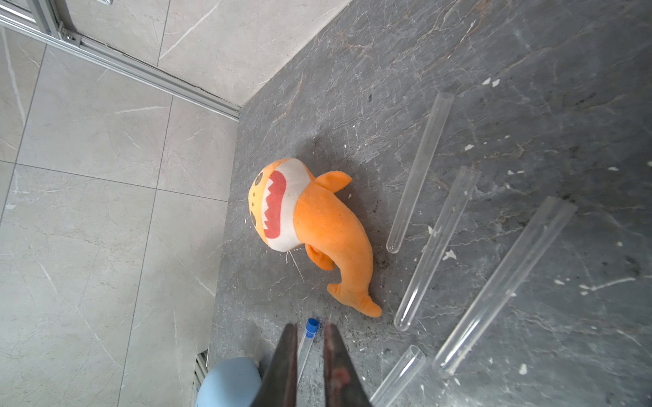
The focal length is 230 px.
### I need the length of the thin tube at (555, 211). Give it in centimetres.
around 15.1cm

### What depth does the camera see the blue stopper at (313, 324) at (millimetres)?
around 307mm

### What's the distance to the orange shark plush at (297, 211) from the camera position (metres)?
around 0.261m

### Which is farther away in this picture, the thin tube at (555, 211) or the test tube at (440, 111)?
the test tube

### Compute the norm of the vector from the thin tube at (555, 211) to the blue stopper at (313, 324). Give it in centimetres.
around 26.8cm

